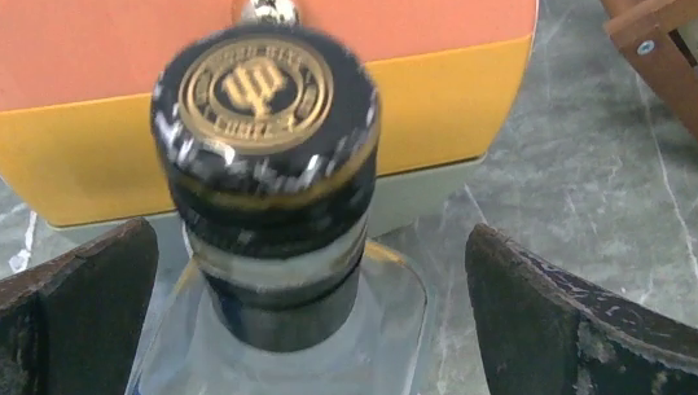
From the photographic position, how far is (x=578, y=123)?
1.409 ft

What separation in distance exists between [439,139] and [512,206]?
144mm

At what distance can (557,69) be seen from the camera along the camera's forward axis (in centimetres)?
45.7

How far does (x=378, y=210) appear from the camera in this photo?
1.008 feet

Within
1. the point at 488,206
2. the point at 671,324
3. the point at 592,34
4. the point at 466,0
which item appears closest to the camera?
the point at 671,324

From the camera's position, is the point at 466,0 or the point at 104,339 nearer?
the point at 104,339

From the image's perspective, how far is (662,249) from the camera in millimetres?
377

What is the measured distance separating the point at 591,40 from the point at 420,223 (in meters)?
0.242

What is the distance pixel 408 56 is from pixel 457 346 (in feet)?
0.628

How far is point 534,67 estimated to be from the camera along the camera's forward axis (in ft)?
1.501

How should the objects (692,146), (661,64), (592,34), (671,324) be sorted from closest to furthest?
1. (671,324)
2. (661,64)
3. (692,146)
4. (592,34)

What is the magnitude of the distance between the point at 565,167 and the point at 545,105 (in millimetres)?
58

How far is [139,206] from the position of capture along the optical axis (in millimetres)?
253

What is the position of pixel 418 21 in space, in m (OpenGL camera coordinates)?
(0.026, 0.065, -0.202)

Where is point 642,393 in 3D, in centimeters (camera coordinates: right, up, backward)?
(3.5, -2.3, -6.9)

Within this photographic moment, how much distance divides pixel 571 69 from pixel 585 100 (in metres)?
0.033

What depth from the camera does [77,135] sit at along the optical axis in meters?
0.205

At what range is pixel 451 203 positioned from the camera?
386mm

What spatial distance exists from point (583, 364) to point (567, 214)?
0.324 metres

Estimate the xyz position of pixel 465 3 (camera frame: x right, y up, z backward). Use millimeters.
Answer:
(42, 71, -201)

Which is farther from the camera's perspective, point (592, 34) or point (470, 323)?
point (592, 34)

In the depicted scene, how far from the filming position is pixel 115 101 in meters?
0.196

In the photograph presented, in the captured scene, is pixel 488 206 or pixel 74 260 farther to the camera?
pixel 488 206
